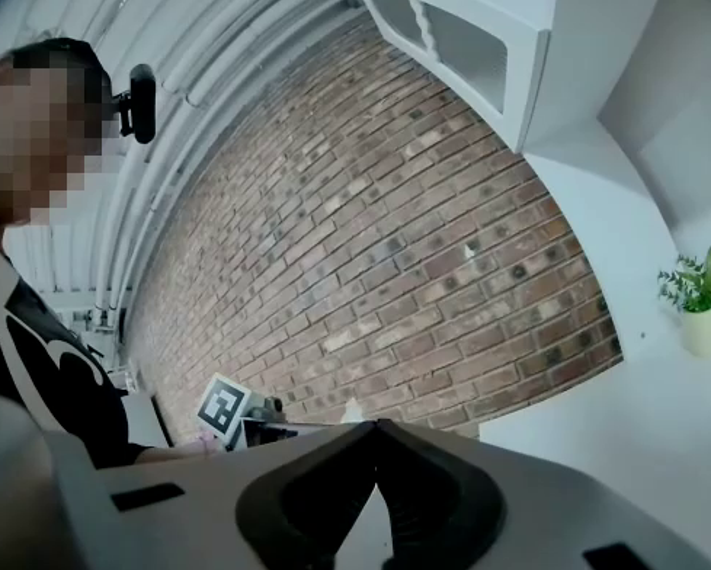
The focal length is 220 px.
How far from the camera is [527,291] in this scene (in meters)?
0.466

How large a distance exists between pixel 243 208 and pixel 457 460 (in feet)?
3.797

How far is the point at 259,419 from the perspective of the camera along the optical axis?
208 mm

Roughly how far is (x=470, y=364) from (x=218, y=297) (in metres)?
1.146

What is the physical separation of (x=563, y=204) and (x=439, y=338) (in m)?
0.438

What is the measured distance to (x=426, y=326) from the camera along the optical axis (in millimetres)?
581

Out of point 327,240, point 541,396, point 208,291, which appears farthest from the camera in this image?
point 208,291

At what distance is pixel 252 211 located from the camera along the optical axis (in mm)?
944

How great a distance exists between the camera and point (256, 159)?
0.966 meters

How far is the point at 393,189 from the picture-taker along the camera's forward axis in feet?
2.129

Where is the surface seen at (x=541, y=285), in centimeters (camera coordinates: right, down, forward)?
(46.8, -1.0, 44.9)

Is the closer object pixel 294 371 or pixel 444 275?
pixel 444 275

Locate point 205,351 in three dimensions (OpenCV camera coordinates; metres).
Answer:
(-0.868, 0.356, 1.110)

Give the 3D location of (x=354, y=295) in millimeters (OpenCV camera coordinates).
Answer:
(-5, 34, 690)

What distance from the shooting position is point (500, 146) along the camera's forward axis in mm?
507

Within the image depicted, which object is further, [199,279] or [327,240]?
[199,279]

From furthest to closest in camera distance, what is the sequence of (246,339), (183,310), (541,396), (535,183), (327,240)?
(183,310), (246,339), (327,240), (535,183), (541,396)

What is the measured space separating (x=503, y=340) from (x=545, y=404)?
19.7 centimetres

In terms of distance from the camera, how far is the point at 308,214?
790mm

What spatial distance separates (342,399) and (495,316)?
0.552 metres

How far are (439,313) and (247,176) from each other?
1.048 m

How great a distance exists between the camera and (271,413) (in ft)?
0.787

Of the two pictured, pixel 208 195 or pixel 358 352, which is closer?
pixel 358 352
